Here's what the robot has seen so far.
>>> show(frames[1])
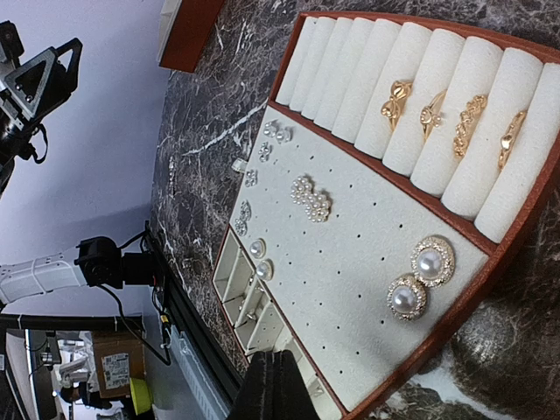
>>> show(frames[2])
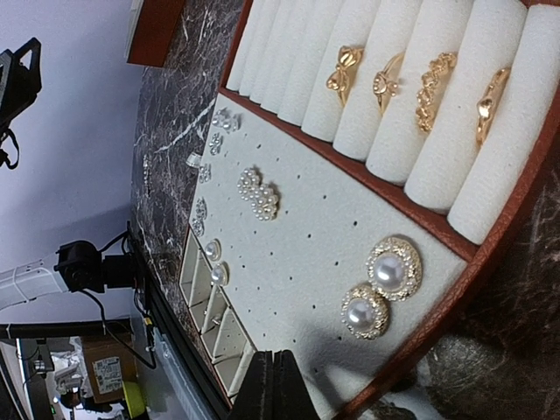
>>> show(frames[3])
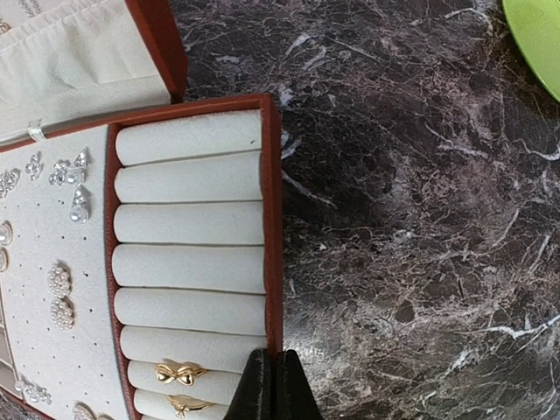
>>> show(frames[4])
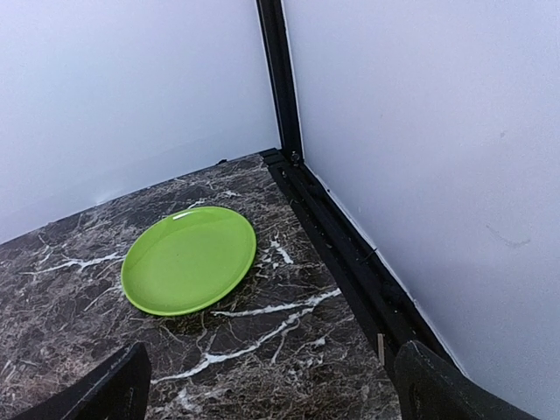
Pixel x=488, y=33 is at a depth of 11.4 centimetres.
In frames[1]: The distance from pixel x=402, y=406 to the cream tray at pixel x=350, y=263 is 7.3 centimetres.
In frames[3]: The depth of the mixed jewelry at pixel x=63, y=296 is 10.4 centimetres.
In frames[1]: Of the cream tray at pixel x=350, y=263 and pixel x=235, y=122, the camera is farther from pixel x=235, y=122.
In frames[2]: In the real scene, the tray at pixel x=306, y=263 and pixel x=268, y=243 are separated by 2.3 centimetres, point to point.
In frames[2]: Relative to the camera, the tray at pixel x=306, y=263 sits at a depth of 9.7 centimetres.
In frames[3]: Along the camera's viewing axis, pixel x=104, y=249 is 10.0 centimetres out.
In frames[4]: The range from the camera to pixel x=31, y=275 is 33.4 centimetres.
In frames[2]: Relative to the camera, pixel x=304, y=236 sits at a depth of 9.8 centimetres.
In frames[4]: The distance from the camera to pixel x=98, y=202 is 48.2 centimetres.
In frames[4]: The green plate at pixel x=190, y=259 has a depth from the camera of 30.7 centimetres.
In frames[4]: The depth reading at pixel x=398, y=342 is 21.3 centimetres.
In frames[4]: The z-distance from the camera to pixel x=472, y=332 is 19.0 centimetres.
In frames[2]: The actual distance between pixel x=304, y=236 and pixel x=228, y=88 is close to 9.8 centimetres.
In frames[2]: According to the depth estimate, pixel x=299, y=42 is 10.1 centimetres from the camera.
